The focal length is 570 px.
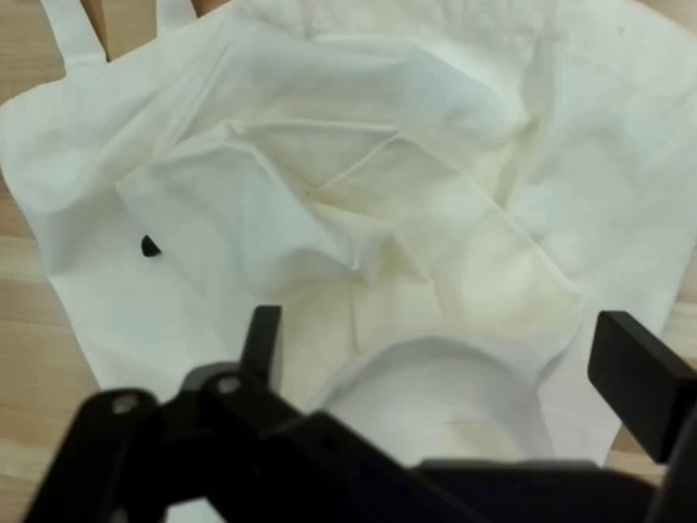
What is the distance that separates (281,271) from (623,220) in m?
0.157

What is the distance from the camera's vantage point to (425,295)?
0.938ft

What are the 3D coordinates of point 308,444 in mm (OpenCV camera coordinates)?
(-6, 29, 88)

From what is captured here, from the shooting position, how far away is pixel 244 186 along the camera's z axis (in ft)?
0.793

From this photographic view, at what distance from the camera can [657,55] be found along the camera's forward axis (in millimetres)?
234

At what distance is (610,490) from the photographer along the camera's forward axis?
90 millimetres

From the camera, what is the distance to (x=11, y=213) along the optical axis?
33.4 centimetres

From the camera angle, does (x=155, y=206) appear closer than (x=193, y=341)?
Yes

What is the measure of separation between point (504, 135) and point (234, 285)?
155mm

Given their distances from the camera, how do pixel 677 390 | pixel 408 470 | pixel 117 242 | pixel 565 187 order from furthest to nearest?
1. pixel 117 242
2. pixel 565 187
3. pixel 677 390
4. pixel 408 470

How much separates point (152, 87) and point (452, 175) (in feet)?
0.531

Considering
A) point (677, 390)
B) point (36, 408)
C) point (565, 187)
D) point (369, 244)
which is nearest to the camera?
point (677, 390)

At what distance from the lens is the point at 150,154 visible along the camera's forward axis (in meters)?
0.280

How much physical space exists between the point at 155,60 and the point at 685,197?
0.859 ft

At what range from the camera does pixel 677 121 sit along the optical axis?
239 millimetres

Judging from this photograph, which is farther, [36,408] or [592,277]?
[36,408]

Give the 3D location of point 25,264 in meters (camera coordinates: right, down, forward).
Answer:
(-0.194, 0.002, 0.338)

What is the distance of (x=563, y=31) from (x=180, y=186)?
0.180m

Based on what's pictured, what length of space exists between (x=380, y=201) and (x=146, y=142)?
12.0 cm

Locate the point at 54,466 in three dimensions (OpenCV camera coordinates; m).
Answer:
(-0.046, 0.032, 0.088)

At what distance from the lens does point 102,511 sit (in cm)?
7.9

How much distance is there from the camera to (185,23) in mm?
293

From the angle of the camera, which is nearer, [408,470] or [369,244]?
[408,470]
